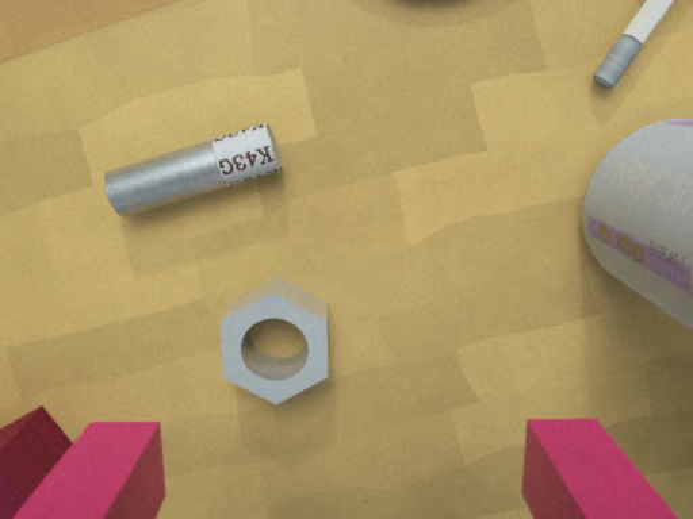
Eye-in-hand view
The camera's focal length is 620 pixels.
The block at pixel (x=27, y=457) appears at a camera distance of 7.6 inches.
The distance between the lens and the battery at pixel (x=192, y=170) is 7.0 inches.
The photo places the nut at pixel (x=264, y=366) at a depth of 7.8 inches.
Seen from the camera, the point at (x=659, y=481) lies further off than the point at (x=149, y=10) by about 1.8 inches.
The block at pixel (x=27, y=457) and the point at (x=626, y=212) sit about 7.5 inches from each other.
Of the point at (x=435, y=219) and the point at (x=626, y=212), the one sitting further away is the point at (x=435, y=219).
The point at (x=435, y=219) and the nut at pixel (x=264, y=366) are 2.8 inches apart.
